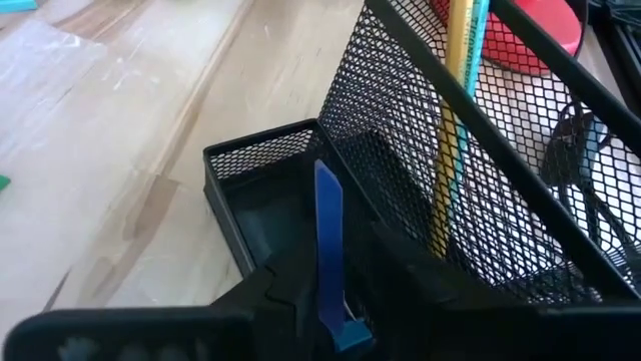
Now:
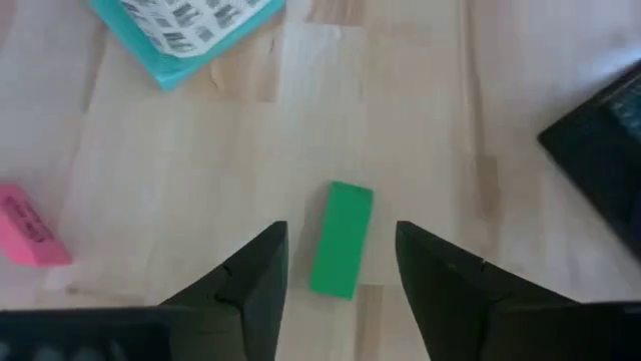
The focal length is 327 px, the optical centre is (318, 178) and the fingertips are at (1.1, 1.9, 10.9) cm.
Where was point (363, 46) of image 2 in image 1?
[96, 59]
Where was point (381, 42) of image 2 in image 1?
[117, 62]
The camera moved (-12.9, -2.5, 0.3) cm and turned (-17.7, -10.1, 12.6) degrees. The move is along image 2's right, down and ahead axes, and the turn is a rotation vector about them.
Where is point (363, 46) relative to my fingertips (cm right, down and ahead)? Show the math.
In image 1: (96, 59)
Lens distortion: small
Corrected for the turn = (96, 59) rotated by (17.7, 10.1, -12.6) degrees = (116, 0)
Parallax in x = 116 − 363 = -247 px
Pixels from centre = 116 − 318 = -202 px
Depth = (focal length × move right − pixels from centre × move ahead) ÷ parallax = (327 × (-12.9) − (-202) × 0.3) ÷ (-247) = (-4218.3 − (-60.6)) ÷ (-247) = -4157.7 ÷ (-247) = 16.8 cm
Right of the camera = (x − centre x) × depth ÷ focal length = (363 − 318) × 16.8 ÷ 327 = 2.3 cm
Down from the camera = (y − centre y) × depth ÷ focal length = (46 − 178) × 16.8 ÷ 327 = -6.8 cm
Offset = (right, down, depth) − fingertips = (2.3, -6.8, 16.8) − (1.1, 1.9, 10.9) = (1.2, -8.7, 5.9) cm
Between the fingers? no
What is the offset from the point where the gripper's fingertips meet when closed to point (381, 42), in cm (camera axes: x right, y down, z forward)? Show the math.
In image 1: (117, 62)
Lens distortion: small
Corrected for the turn = (117, 62) rotated by (17.7, 10.1, -12.6) degrees = (135, -3)
Parallax in x = 135 − 381 = -246 px
Pixels from centre = 135 − 318 = -183 px
Depth = (focal length × move right − pixels from centre × move ahead) ÷ parallax = (327 × (-12.9) − (-183) × 0.3) ÷ (-246) = (-4218.3 − (-54.9)) ÷ (-246) = -4163.4 ÷ (-246) = 16.9 cm
Right of the camera = (x − centre x) × depth ÷ focal length = (381 − 318) × 16.9 ÷ 327 = 3.3 cm
Down from the camera = (y − centre y) × depth ÷ focal length = (42 − 178) × 16.9 ÷ 327 = -7.0 cm
Offset = (right, down, depth) − fingertips = (3.3, -7.0, 16.9) − (1.1, 1.9, 10.9) = (2.2, -8.9, 6.0) cm
Between the fingers? no
